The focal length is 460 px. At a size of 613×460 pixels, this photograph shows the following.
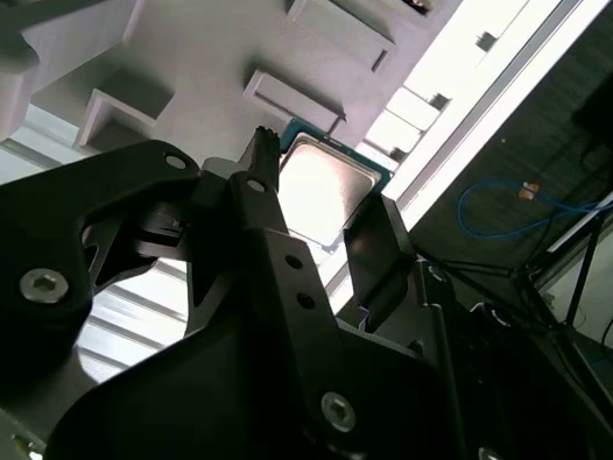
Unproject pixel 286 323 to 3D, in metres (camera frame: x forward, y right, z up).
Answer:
(0.075, -0.003, -0.015)

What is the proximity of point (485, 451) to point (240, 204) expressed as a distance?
6.5 cm

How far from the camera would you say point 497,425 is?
7.9 cm

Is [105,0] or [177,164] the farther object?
[105,0]

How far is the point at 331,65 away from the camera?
0.827 ft

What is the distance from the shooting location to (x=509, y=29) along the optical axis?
25.1 centimetres

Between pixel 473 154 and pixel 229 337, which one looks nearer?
pixel 229 337

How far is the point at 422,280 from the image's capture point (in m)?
0.12

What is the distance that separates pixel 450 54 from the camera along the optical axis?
0.845ft

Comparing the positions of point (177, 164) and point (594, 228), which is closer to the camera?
point (177, 164)

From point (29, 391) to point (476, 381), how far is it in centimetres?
7.4

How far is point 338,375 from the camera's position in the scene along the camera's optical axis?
0.235 ft

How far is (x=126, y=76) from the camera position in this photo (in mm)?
252

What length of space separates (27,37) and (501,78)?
0.786ft

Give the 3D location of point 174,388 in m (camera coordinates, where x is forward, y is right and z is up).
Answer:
(0.065, -0.019, -0.022)

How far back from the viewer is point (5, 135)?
130 mm

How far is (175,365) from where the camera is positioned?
0.07m

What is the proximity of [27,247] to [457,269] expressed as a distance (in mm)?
1348

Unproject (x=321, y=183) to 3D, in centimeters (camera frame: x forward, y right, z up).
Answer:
(14.9, 0.5, 1.5)

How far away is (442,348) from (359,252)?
61 mm

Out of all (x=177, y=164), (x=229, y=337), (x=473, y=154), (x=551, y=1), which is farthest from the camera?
(x=473, y=154)

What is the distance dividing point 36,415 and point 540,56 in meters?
0.29

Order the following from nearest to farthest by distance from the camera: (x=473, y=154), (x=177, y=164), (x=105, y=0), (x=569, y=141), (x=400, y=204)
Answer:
(x=177, y=164) < (x=105, y=0) < (x=473, y=154) < (x=400, y=204) < (x=569, y=141)
